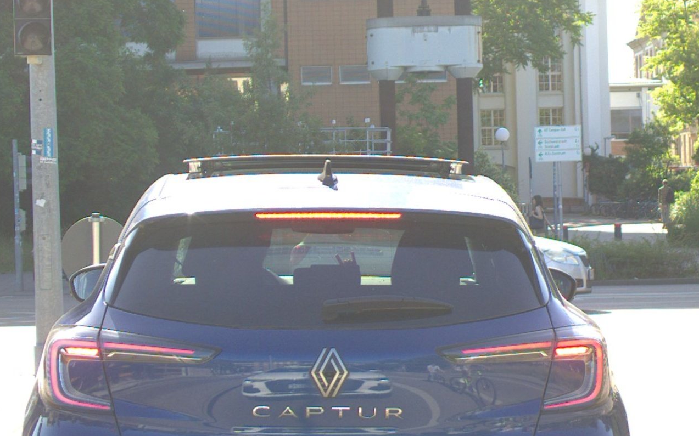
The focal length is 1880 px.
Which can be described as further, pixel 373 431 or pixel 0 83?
pixel 0 83

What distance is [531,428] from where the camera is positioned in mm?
4983

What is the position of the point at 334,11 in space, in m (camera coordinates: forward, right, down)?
(79.47, -0.63, -8.68)

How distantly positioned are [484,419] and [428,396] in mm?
161

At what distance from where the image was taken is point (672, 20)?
256ft

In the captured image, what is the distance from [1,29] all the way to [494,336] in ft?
163

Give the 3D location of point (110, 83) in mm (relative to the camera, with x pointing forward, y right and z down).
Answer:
(52722, -6689, -3730)

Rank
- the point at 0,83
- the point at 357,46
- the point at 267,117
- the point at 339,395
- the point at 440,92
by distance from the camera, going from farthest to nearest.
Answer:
the point at 357,46, the point at 440,92, the point at 0,83, the point at 267,117, the point at 339,395

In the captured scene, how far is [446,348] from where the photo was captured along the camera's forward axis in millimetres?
4911

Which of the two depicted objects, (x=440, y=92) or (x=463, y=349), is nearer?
(x=463, y=349)

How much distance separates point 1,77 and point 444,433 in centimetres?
4836

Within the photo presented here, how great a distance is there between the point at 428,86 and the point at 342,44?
1294 centimetres

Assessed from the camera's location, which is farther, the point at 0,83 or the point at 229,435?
the point at 0,83

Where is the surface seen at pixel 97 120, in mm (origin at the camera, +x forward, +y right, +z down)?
(55918, -7461, -2864)

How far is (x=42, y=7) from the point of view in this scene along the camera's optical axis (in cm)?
6472

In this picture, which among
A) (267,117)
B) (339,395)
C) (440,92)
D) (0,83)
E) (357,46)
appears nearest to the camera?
(339,395)

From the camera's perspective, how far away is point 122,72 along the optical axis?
5289 centimetres

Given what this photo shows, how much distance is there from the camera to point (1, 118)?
167 feet

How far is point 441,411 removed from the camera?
16.0ft

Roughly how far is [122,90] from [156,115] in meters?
2.30

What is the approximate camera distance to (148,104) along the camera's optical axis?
61436 mm

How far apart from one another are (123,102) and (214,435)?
50241mm

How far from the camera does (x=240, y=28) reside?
79618mm
